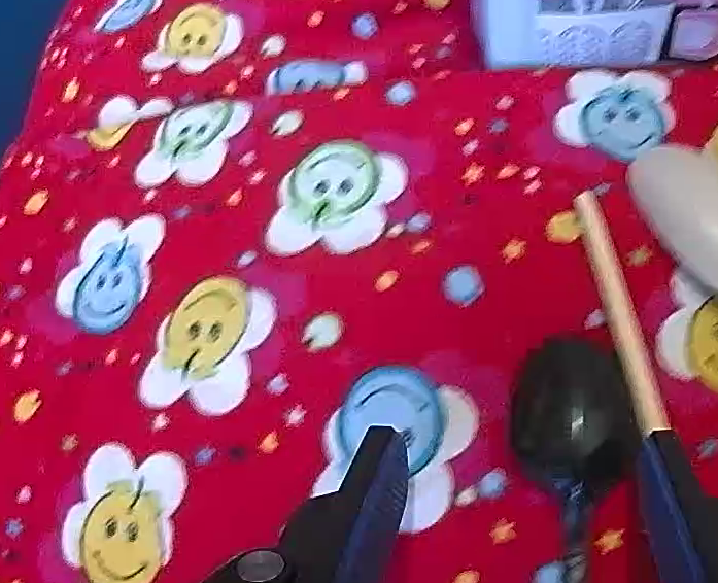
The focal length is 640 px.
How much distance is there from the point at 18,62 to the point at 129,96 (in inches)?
17.58

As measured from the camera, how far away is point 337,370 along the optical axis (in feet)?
0.50

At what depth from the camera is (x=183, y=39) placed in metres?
0.23

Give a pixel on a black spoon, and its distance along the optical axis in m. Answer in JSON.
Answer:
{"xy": [575, 410], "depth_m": 0.130}

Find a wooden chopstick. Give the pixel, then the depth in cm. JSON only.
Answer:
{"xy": [616, 286], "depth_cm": 14.1}

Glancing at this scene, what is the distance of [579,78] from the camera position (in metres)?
0.18

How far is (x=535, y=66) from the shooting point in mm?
190

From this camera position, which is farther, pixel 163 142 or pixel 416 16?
pixel 416 16

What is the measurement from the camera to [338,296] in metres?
0.16

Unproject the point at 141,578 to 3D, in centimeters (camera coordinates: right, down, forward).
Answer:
(-5.7, 6.8, 13.9)

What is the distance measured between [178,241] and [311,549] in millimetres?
118

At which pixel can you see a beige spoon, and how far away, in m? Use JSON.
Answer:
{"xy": [709, 235], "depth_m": 0.139}

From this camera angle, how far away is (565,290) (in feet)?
0.49

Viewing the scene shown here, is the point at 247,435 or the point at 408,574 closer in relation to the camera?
the point at 408,574

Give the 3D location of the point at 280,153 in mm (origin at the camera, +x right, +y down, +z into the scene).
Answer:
(-25, -41, 189)

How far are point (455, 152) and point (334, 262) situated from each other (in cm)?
4.7

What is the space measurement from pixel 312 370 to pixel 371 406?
1.8 cm

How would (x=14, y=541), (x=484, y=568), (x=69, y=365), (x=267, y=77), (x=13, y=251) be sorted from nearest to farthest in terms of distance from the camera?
(x=484, y=568)
(x=14, y=541)
(x=69, y=365)
(x=13, y=251)
(x=267, y=77)

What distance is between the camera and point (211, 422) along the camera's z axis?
0.505ft

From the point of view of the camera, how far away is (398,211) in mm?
171
